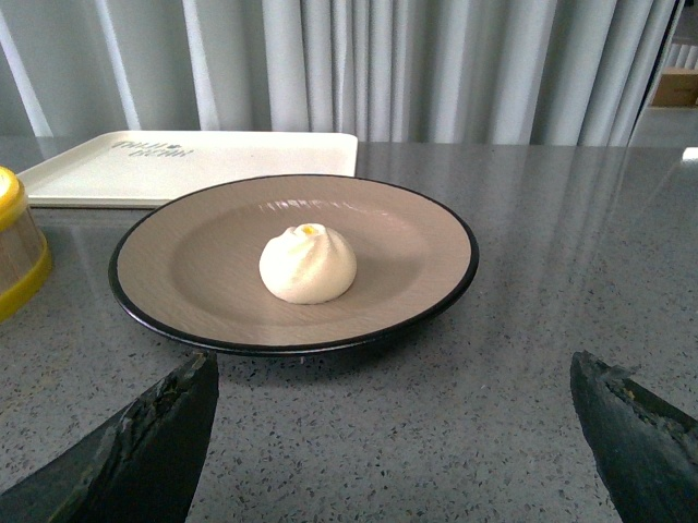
Operator: Would a 10 in advance of the TCP along its approach vector fall short of the plate at (185, 278)?
Robot: nope
Operator: Horizontally speaking, is the plate at (185, 278) right of the tool tip?
Robot: nope
